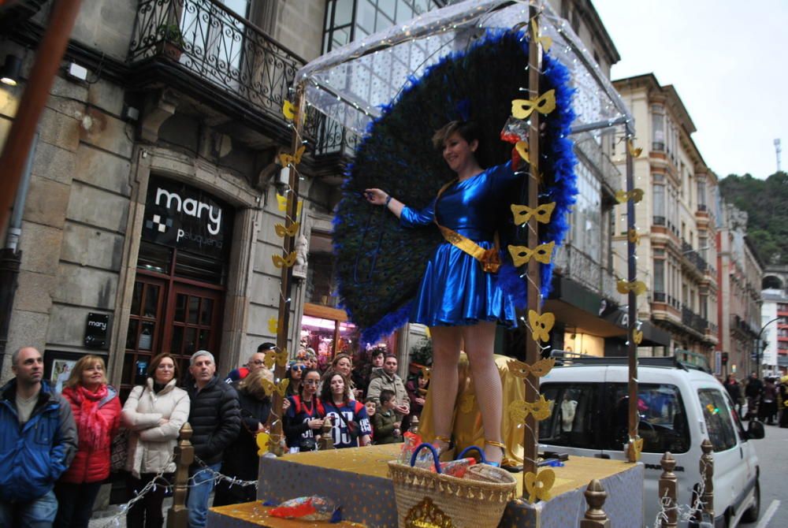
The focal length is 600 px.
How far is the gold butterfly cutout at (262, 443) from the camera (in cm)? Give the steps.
Opposite edges: (260, 431), (263, 455)
Real size ≈ 13.4 cm
Apparent size = sqrt((263 - 260)^2 + (455 - 431)^2) = 24 px
Distance = focal length * real size / apparent size = 600 * 13.4 / 24 = 335.0 cm
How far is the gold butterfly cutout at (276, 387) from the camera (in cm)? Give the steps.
Opposite edges: (261, 382), (289, 382)
Real size ≈ 16.4 cm
Apparent size = 289 - 261 = 28 px
Distance = focal length * real size / apparent size = 600 * 16.4 / 28 = 351.4 cm
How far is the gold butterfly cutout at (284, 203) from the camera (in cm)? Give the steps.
Opposite edges: (276, 200), (302, 205)
Real size ≈ 17.0 cm
Apparent size = sqrt((302 - 276)^2 + (205 - 200)^2) = 26 px
Distance = focal length * real size / apparent size = 600 * 17.0 / 26 = 392.3 cm
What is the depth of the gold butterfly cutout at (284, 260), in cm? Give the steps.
Opposite edges: (272, 261), (297, 257)
Real size ≈ 15.5 cm
Apparent size = sqrt((297 - 272)^2 + (261 - 257)^2) = 25 px
Distance = focal length * real size / apparent size = 600 * 15.5 / 25 = 372.0 cm
